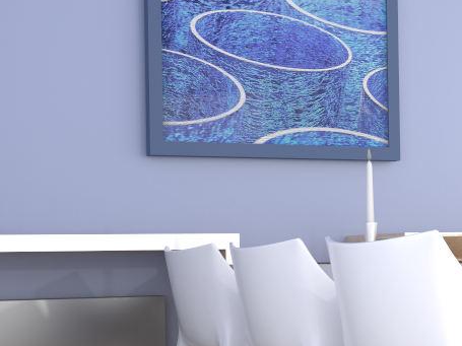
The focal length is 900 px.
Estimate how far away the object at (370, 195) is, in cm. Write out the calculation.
Opposite edges: (369, 150), (369, 241)
Real size ≈ 27.7 cm
Apparent size = 241 - 150 = 91 px
Distance from the camera = focal length · real size / apparent size = 900 · 27.7 / 91 = 274.0 cm
